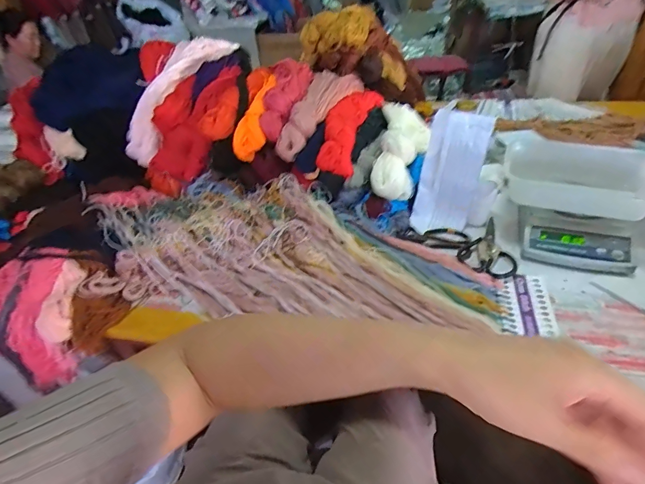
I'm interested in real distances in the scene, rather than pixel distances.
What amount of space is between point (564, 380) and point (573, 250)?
615 mm

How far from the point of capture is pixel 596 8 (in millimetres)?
1280

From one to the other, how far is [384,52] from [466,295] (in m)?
0.836

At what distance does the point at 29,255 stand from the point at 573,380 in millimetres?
888

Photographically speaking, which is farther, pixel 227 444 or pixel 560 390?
pixel 227 444

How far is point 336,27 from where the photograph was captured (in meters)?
1.063

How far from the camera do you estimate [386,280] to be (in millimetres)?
681

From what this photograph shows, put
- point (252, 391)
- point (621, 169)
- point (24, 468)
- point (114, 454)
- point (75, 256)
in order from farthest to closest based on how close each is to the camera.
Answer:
1. point (621, 169)
2. point (75, 256)
3. point (252, 391)
4. point (114, 454)
5. point (24, 468)

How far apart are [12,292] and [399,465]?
0.742m

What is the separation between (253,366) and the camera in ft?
1.068

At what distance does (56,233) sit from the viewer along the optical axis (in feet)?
2.481

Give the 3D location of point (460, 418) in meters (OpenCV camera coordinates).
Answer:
(0.377, 0.483, 1.017)

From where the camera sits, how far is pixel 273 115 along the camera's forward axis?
815 millimetres

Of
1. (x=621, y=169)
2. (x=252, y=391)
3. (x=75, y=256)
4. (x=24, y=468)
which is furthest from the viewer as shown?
(x=621, y=169)

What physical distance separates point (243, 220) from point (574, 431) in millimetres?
700

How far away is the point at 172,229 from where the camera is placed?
0.811 meters

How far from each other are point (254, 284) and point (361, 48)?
0.784m

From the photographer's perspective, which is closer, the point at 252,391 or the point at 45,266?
the point at 252,391

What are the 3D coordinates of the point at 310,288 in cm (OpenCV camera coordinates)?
(-2.2, 8.7, 69.1)

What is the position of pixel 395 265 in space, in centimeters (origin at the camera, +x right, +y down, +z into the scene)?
(13.8, 4.4, 70.0)

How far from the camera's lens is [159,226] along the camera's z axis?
812 mm

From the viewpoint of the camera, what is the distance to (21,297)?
2.249 ft

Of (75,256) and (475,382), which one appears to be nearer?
(475,382)
